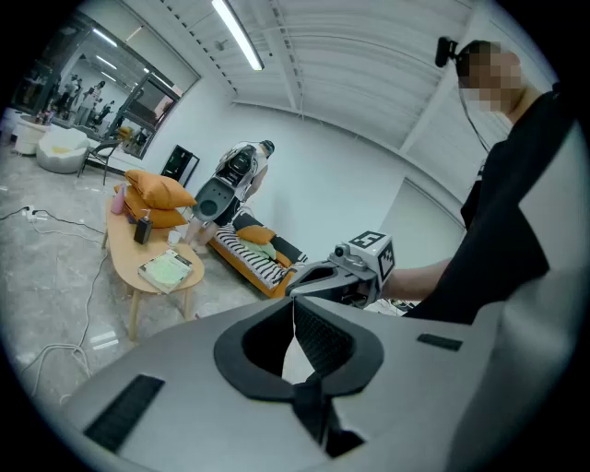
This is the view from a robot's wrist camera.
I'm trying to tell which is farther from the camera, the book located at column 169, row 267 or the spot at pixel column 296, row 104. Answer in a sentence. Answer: Seen from the camera, of the book located at column 169, row 267 and the spot at pixel column 296, row 104 the further one is the spot at pixel column 296, row 104.
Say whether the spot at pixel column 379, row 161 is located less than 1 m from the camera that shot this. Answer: no
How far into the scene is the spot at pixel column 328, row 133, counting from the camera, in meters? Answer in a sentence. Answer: Judging by eye, the spot at pixel column 328, row 133 is 1.99 m from the camera.
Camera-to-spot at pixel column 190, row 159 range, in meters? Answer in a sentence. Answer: The spot at pixel column 190, row 159 appears at a camera distance of 2.37 m.
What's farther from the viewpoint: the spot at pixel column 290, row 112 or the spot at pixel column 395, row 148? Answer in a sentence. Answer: Comparing the spot at pixel column 290, row 112 with the spot at pixel column 395, row 148, the object at greater depth is the spot at pixel column 290, row 112.
